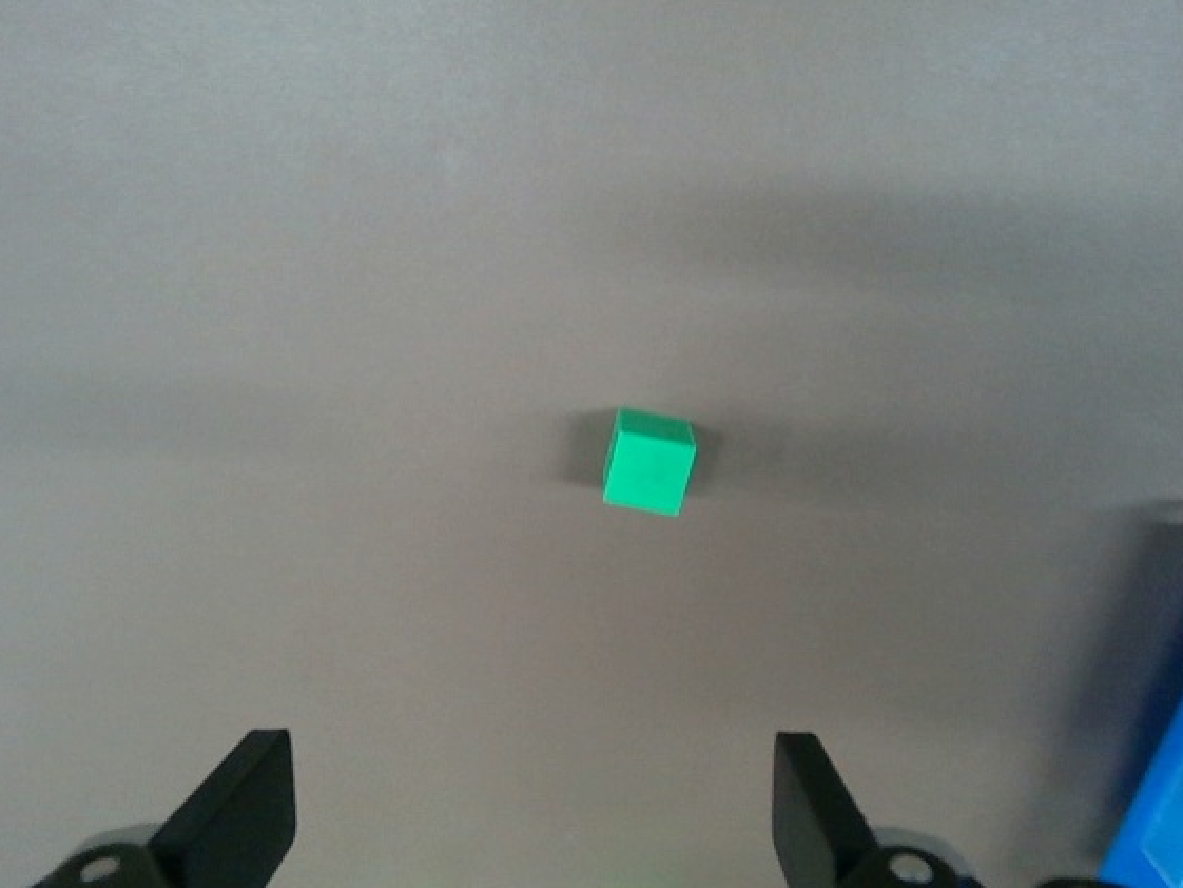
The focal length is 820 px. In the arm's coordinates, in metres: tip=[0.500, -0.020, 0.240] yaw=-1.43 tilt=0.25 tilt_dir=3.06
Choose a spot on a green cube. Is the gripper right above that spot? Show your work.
Green cube: pixel (648, 465)
Where the gripper would land: (588, 455)
Gap right in the picture ≈ 0.027 m
Gap up in the picture ≈ 0.005 m
Picture right, in the arm's axes = (cos(yaw), sin(yaw)) = (cos(-1.43), sin(-1.43)) = (0.140, -0.990)
Picture up, in the arm's axes = (-sin(yaw), cos(yaw)) = (0.990, 0.140)
Move = gap right * picture right + gap up * picture up = 0.027 * (0.140, -0.990) + 0.005 * (0.990, 0.140) = (0.009, -0.026) m
Target = tip + move = (0.500, -0.020) + (0.009, -0.026) = (0.509, -0.046) m
Distance to move = sqrt(0.009^2 + (-0.026)^2) = 0.028 m
Lined up (within 0.02 m)? 0.028 >= 0.02, so no
